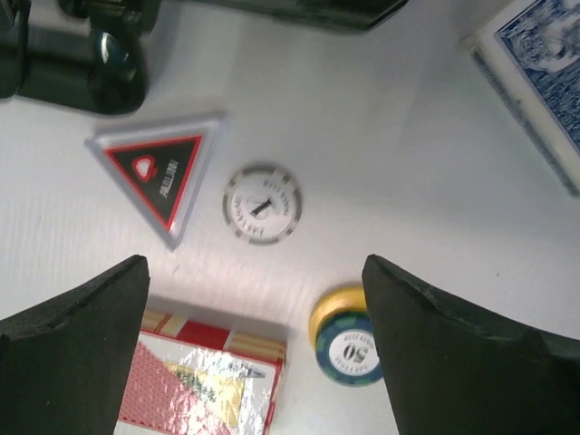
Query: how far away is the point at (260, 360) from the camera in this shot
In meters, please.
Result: 0.199m
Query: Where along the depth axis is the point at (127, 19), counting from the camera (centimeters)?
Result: 13.6cm
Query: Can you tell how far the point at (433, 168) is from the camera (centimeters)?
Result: 18.7cm
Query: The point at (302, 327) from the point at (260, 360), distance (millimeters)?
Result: 29mm
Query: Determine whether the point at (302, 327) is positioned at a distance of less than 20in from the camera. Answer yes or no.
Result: yes
